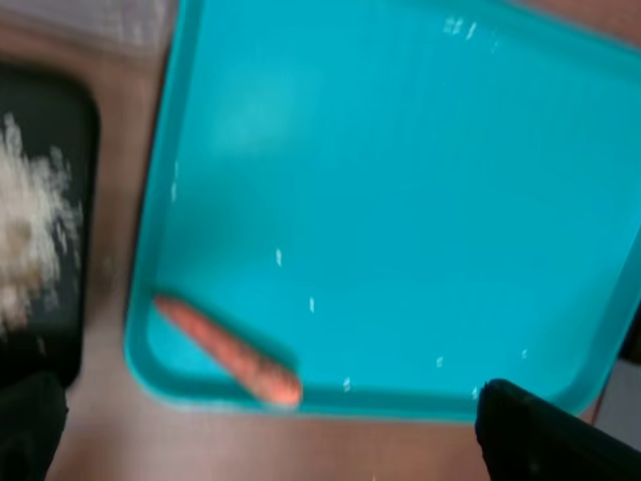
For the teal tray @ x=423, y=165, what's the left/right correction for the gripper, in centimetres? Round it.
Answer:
right 11 cm
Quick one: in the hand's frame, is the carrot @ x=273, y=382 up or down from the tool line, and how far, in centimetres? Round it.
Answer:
down 14 cm
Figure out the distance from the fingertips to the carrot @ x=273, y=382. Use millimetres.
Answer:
roughly 208 mm
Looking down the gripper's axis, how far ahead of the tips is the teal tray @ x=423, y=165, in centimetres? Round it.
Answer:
roughly 23 cm
